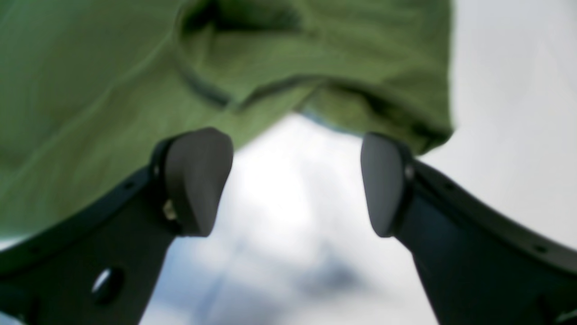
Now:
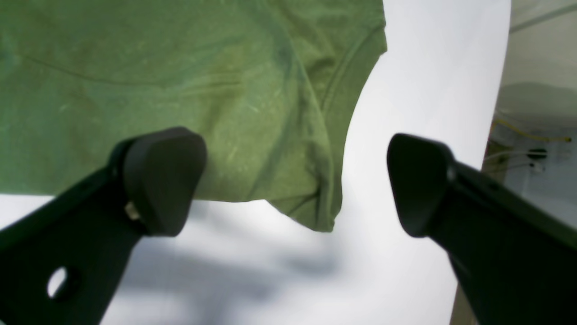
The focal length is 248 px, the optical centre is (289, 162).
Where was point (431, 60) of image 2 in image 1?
[560, 138]
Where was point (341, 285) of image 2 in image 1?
out of view
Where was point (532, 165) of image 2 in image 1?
out of view
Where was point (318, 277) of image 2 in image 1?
out of view
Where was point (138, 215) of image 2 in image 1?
on the gripper
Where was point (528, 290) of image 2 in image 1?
on the gripper
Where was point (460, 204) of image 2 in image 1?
on the gripper
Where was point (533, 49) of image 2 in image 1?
out of view
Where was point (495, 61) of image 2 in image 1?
out of view
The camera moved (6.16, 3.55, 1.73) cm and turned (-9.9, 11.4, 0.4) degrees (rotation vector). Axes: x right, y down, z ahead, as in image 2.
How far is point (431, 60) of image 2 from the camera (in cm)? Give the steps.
Same point in image 1: (560, 138)
Lens distortion: too large to triangulate
Depth by eye ≈ 25.0 cm
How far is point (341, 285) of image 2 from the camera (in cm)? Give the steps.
Same point in image 1: out of view, so can't triangulate
Depth by eye ≈ 22.0 cm
